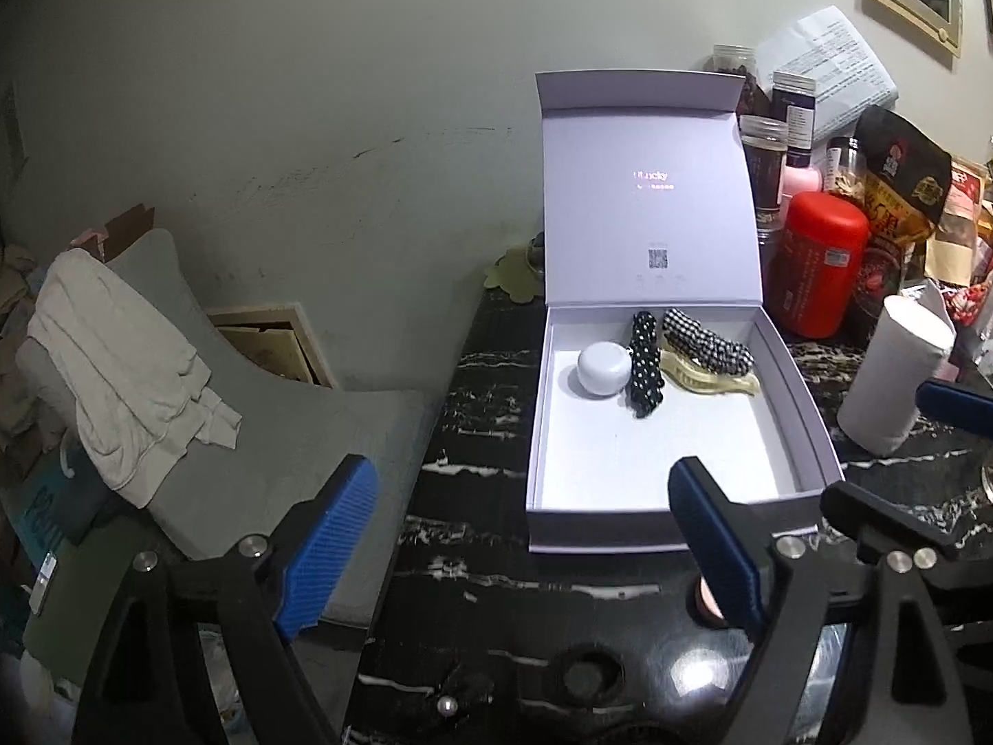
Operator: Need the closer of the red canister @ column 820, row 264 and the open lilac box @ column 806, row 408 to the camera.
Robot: the open lilac box
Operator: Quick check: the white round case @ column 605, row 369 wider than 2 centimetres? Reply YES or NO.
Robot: YES
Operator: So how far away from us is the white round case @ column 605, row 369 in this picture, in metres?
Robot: 0.366 metres
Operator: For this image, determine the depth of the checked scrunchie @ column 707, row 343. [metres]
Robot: 0.353 metres
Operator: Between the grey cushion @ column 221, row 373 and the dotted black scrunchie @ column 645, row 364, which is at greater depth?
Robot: the grey cushion
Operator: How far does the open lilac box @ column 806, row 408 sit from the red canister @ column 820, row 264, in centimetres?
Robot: 17.5 centimetres
